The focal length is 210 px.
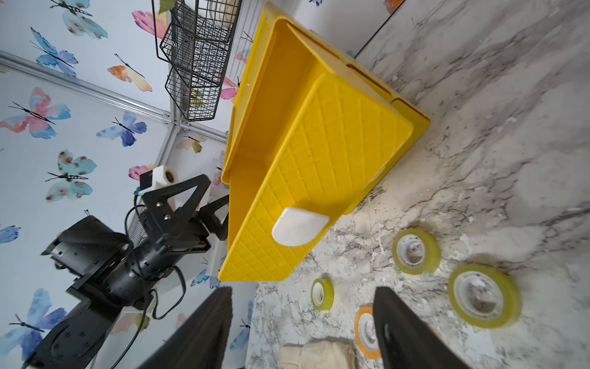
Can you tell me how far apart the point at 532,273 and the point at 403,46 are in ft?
1.12

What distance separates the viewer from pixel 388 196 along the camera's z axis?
305mm

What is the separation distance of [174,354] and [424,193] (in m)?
0.28

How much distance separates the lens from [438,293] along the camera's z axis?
0.715ft

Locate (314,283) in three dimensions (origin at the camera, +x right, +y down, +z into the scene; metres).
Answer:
(0.033, 0.172, 0.380)

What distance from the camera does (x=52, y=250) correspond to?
9.69 inches

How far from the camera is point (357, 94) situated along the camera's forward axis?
3.90 inches

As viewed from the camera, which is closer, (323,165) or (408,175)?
(323,165)

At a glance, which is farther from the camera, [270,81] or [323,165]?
[270,81]

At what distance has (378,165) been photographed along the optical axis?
0.438 ft

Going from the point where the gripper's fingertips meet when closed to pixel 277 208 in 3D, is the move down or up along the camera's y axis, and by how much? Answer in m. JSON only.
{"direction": "up", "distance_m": 0.035}

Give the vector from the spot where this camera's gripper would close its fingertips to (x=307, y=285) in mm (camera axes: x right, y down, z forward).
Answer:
(22, 148, 335)

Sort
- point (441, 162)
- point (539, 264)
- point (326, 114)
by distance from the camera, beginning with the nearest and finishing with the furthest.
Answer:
1. point (326, 114)
2. point (539, 264)
3. point (441, 162)

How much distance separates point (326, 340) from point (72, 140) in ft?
2.91

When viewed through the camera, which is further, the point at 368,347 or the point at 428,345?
the point at 368,347

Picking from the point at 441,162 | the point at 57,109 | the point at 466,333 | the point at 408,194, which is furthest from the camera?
the point at 57,109

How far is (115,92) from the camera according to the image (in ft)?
2.26

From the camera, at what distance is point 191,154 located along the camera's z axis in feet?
2.60

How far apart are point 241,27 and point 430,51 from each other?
0.41 metres

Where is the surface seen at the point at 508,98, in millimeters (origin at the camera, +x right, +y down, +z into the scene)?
(212, -78, 205)

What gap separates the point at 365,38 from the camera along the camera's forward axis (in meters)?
0.48

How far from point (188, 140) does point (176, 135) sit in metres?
0.04

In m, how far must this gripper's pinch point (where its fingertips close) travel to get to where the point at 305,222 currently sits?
0.05

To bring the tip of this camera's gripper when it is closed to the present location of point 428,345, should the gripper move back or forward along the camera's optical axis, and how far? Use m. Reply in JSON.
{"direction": "back", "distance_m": 0.033}

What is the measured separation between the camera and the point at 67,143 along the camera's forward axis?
0.64 metres

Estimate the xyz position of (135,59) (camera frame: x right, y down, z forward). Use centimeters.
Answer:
(-45.5, -32.5, 58.3)

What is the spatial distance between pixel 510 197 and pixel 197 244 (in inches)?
13.88
